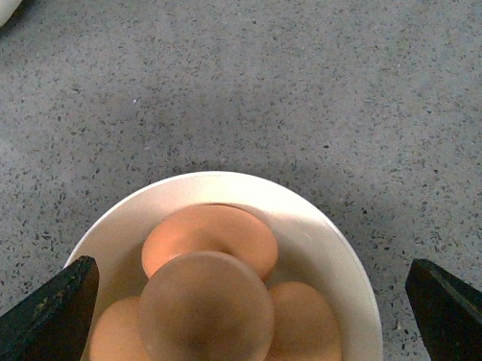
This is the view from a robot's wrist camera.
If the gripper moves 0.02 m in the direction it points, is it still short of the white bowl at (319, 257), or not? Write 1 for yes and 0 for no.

1

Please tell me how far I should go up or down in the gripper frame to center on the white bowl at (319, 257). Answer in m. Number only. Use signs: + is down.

0.031

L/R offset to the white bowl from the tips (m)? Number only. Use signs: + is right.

0.033

